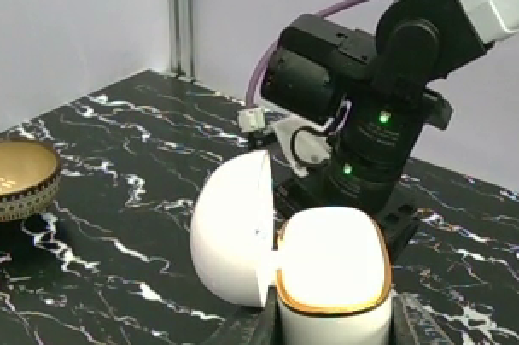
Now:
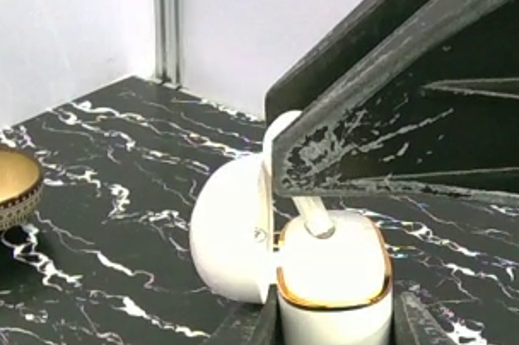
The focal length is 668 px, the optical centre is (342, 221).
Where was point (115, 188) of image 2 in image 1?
[131, 178]
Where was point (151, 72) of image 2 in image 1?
[165, 66]
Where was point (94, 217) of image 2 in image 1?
[111, 206]
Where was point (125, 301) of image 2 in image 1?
[141, 286]
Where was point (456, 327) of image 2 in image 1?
[466, 310]
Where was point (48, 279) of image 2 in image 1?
[67, 265]
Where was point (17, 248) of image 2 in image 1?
[37, 236]
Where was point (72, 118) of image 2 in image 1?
[89, 111]
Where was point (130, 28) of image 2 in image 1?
[145, 22]
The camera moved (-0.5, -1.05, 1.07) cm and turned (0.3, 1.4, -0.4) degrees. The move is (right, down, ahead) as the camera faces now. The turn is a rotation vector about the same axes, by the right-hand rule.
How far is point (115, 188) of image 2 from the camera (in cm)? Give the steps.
Match in image 1: (131, 178)
Lens distortion: small
Without the rotation = (131, 178) rotated by (-0.3, -1.4, 0.4) degrees = (113, 180)
Shift in y = 180 - 188 = -8 px, too small to triangulate
Depth ≈ 73.8 cm
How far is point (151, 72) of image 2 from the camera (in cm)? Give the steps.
Match in image 1: (165, 66)
Lens distortion: small
Without the rotation = (165, 66) rotated by (-0.3, -1.4, 0.4) degrees = (149, 67)
Shift in y = 67 - 72 = -5 px, too small to triangulate
Depth ≈ 102.8 cm
